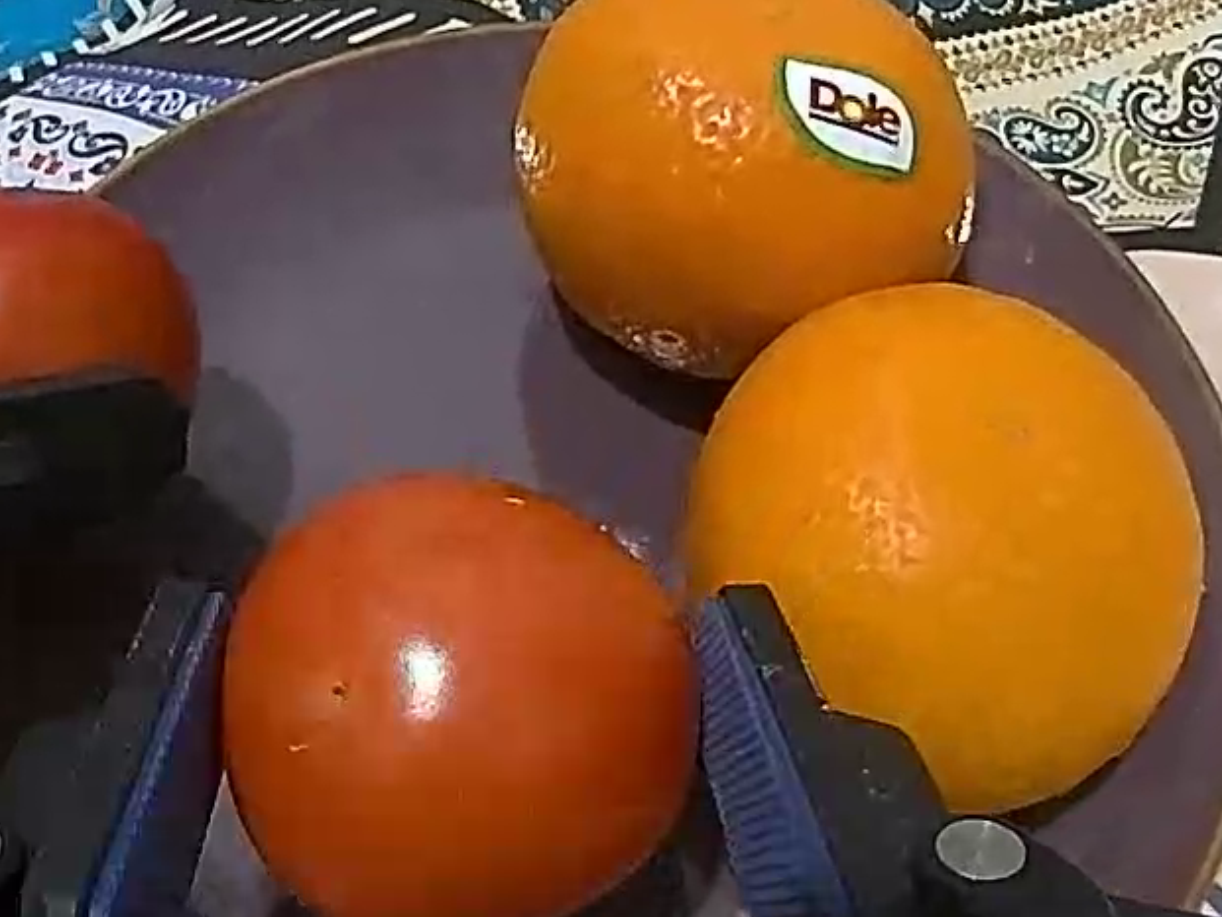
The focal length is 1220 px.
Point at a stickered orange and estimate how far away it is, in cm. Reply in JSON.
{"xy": [740, 154], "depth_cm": 14.9}
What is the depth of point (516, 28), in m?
0.218
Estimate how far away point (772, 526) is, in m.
0.125
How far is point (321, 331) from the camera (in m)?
0.193
